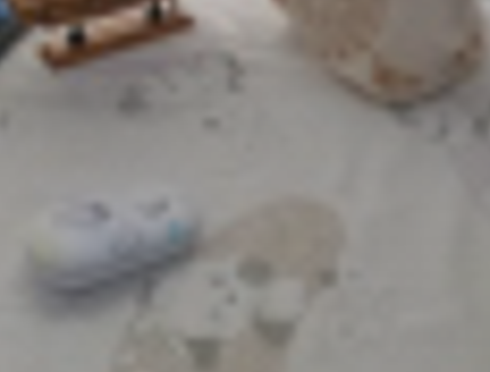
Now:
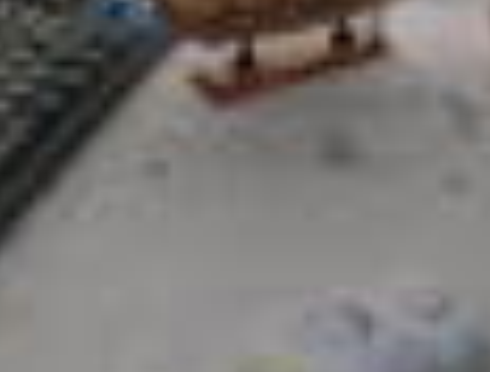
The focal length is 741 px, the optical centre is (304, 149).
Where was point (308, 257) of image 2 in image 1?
[92, 176]
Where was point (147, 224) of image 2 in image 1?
out of view
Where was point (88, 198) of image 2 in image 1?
out of view
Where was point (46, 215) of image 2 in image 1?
out of view
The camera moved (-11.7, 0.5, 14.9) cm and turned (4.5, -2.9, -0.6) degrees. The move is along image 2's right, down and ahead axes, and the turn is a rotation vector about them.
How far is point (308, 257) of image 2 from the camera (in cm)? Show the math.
Same point in image 1: (92, 176)
Lens distortion: too large to triangulate
Depth by eye: about 32.8 cm
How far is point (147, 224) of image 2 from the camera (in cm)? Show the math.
Same point in image 1: out of view, so can't triangulate
Depth by eye: about 33.6 cm
